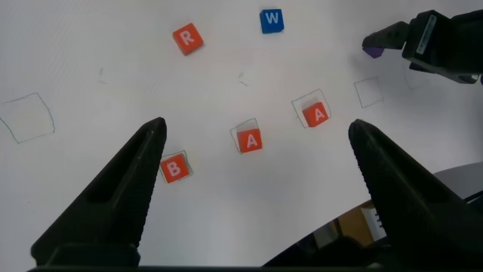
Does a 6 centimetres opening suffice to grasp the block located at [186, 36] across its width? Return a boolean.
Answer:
true
